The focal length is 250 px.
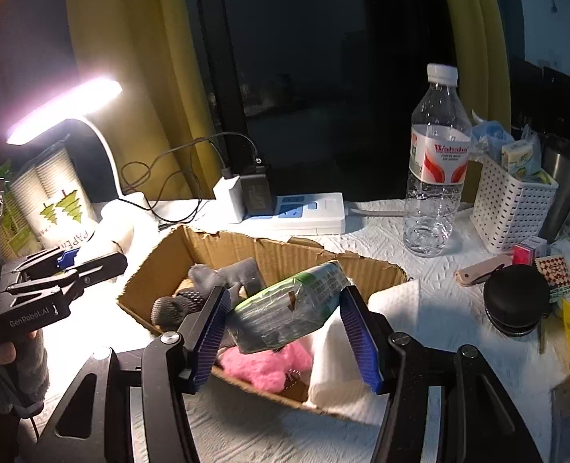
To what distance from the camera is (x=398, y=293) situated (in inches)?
6.13

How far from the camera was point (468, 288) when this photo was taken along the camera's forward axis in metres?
0.224

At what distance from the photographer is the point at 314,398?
0.125m

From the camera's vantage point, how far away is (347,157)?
75.3 centimetres

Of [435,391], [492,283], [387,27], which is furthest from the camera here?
[387,27]

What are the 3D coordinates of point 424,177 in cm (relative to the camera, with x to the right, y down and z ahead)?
(14.4, -5.5, 22.0)

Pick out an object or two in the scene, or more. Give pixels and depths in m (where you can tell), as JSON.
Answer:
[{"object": "water bottle", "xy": [436, 165]}, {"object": "green tissue pack", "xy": [288, 308], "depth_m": 0.101}, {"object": "black round case", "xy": [515, 300]}, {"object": "box", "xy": [288, 254], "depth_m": 0.237}, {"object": "pink plush", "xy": [264, 366], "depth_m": 0.156}, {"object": "white basket", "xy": [512, 208]}]

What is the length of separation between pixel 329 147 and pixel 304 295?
70.8 cm

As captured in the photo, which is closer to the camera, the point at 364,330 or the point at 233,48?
the point at 364,330

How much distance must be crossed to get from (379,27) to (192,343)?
823 mm

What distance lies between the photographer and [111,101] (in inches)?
14.43

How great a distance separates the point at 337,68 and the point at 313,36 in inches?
4.69

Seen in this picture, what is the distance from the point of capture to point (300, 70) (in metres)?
0.589

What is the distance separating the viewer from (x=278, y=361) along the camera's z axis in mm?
165

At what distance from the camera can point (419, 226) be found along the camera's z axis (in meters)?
0.259

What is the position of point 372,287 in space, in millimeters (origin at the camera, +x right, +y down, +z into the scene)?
(81, 52, 213)

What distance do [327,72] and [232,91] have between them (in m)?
0.280

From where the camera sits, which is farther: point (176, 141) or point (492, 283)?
point (176, 141)
